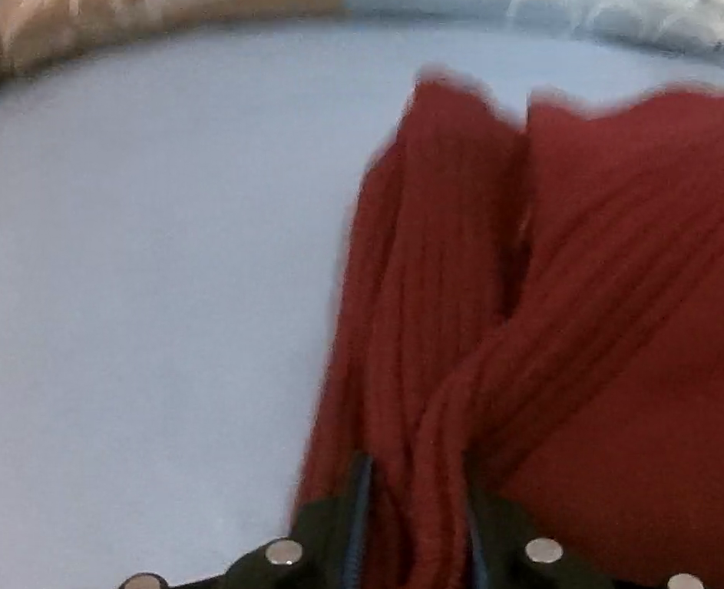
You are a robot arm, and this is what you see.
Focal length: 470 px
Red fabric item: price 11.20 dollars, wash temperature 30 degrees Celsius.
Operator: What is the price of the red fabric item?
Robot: The red fabric item costs 11.20 dollars.
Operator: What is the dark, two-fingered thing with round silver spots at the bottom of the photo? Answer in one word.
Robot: Gripper
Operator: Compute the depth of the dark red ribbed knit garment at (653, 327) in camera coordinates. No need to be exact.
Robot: about 11 cm
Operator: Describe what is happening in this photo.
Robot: A gripper with two dark fingers is at the bottom of the view, with a fold of dark red ribbed fabric between its fingers. The fabric lies bunched up on a plain pale surface. Along the top edge there is a blurry strip of brownish and bluish-grey material.
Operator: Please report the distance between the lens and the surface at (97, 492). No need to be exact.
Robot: about 14 cm
